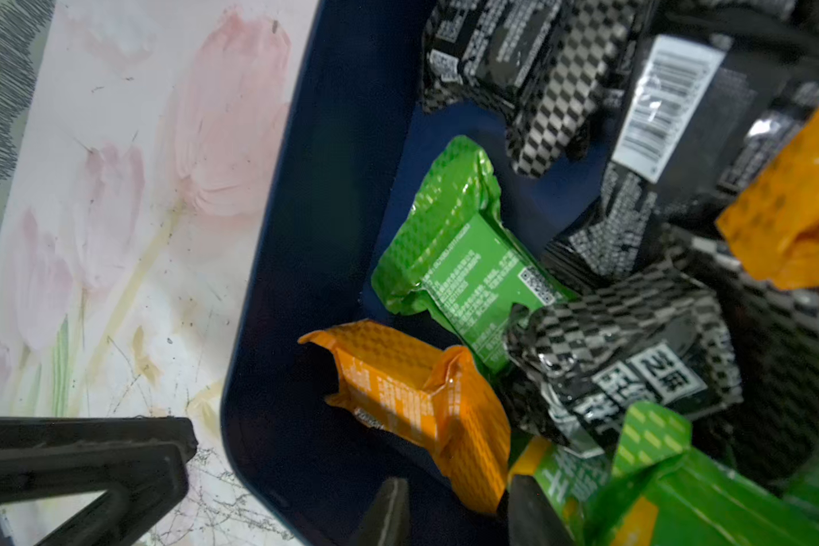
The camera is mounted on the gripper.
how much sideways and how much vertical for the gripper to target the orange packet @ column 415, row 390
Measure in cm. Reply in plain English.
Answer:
1.2 cm to the left and 0.7 cm up in the gripper's own frame.
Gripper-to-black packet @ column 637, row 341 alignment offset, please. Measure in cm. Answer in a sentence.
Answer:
Slide 4.2 cm to the right and 3.6 cm up.
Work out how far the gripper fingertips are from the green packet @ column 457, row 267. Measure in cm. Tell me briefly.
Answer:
6.4 cm from the fingertips.
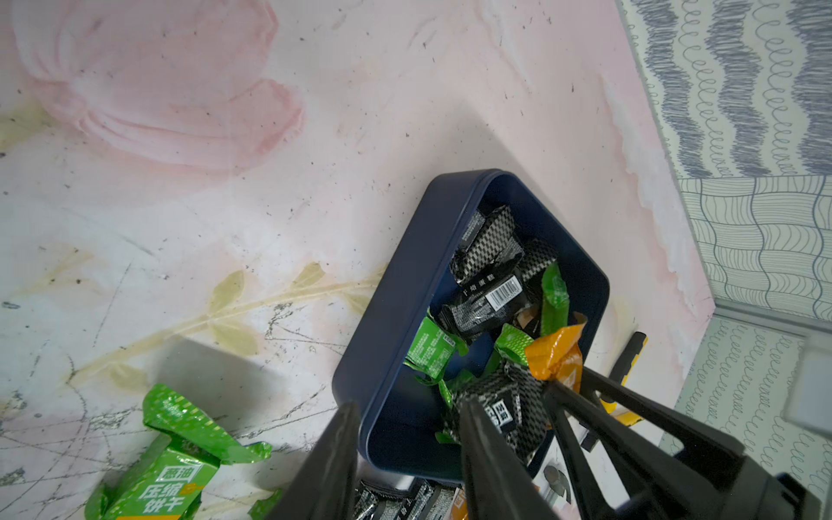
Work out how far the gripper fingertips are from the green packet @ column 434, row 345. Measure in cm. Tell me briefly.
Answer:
12.7 cm from the fingertips.
